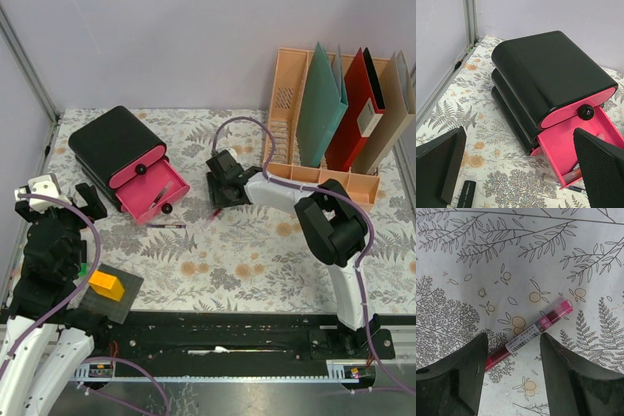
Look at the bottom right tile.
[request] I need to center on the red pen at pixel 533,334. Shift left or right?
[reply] right
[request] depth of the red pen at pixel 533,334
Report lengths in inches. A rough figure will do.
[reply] 6
